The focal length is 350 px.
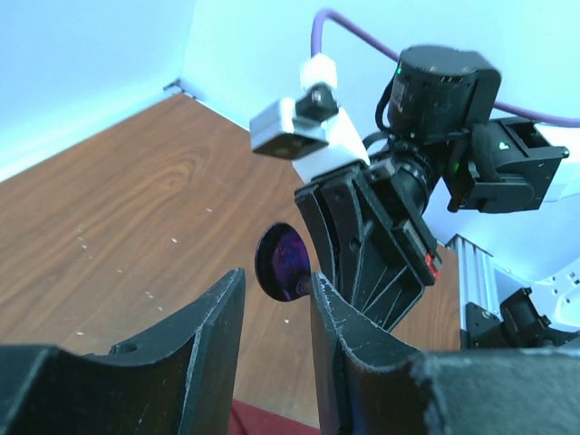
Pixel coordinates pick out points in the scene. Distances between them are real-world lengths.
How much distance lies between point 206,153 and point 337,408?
2.114 feet

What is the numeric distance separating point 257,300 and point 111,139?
1.210 feet

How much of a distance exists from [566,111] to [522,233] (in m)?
0.268

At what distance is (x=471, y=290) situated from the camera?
69.9cm

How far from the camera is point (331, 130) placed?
0.230 meters

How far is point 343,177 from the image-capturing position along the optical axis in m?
0.224

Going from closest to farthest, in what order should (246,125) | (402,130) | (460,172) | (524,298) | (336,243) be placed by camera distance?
(336,243) < (402,130) < (460,172) < (524,298) < (246,125)

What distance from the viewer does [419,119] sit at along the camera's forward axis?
25.5 cm

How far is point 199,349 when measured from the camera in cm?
7.6

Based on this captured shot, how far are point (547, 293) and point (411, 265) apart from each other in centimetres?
35.9

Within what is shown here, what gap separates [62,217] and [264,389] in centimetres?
33.6

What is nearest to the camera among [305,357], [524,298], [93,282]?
[93,282]

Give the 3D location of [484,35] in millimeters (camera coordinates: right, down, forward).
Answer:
(315, -309, 584)

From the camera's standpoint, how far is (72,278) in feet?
1.339

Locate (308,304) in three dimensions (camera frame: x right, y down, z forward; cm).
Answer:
(1.9, 12.3, 51.9)

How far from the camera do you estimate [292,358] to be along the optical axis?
17.79 inches

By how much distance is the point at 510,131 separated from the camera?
297mm

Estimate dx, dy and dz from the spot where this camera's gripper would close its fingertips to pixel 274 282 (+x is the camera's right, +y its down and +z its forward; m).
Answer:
(-0.003, 0.008, 0.039)

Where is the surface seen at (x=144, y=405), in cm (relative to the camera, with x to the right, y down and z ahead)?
(-2.3, 2.8, 5.3)

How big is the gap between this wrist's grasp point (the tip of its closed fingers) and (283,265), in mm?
42

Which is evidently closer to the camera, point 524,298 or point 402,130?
point 402,130

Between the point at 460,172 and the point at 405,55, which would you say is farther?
the point at 460,172

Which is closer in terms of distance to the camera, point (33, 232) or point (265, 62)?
point (33, 232)

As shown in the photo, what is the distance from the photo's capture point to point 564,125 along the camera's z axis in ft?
0.983

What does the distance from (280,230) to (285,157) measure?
0.241 feet

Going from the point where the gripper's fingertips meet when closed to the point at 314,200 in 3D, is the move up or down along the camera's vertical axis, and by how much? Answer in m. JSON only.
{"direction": "up", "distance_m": 0.038}

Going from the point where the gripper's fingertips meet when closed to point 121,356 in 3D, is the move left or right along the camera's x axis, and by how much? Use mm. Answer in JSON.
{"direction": "left", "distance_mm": 23}
